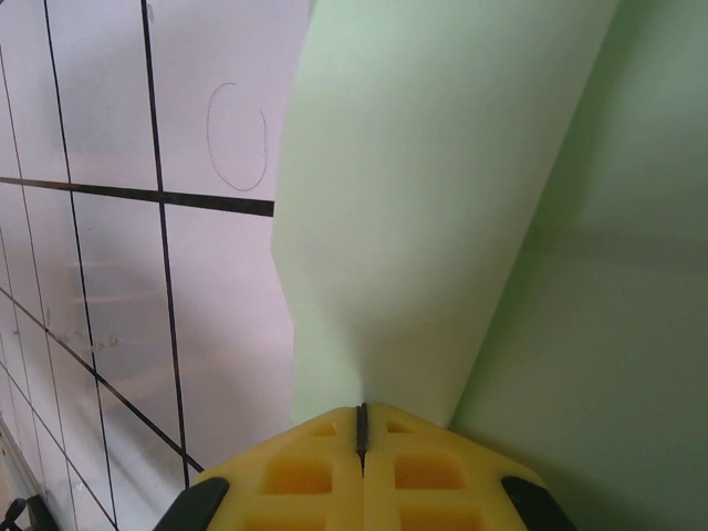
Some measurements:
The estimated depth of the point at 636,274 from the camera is 58 mm.
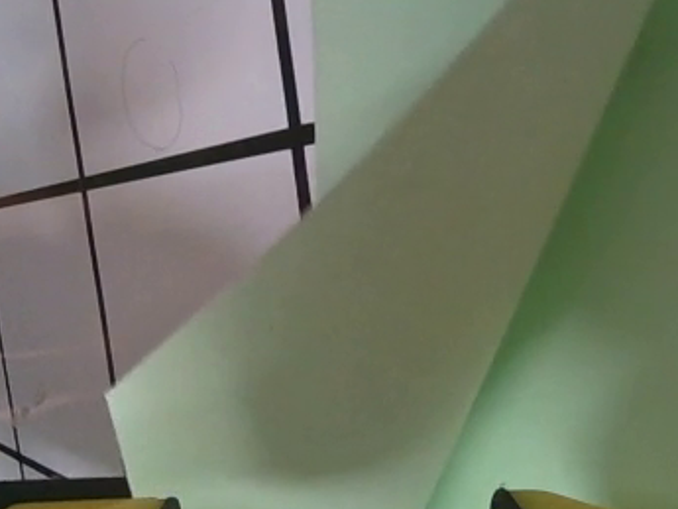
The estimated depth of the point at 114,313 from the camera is 220 mm.
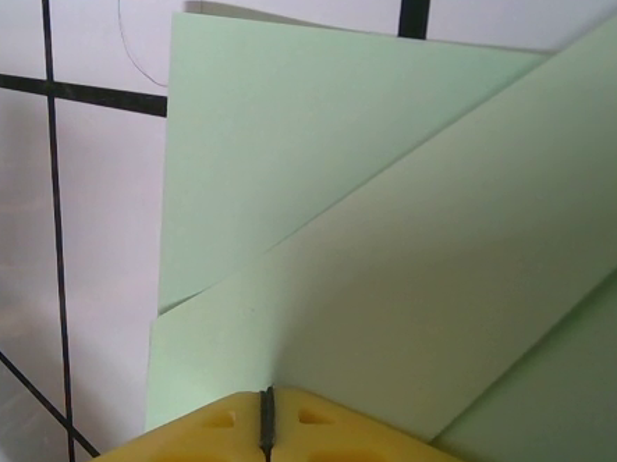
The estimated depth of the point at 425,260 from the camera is 73 mm.
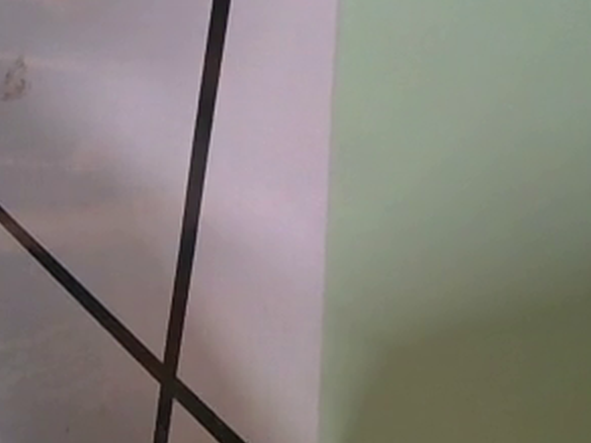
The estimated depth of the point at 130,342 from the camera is 136 mm.
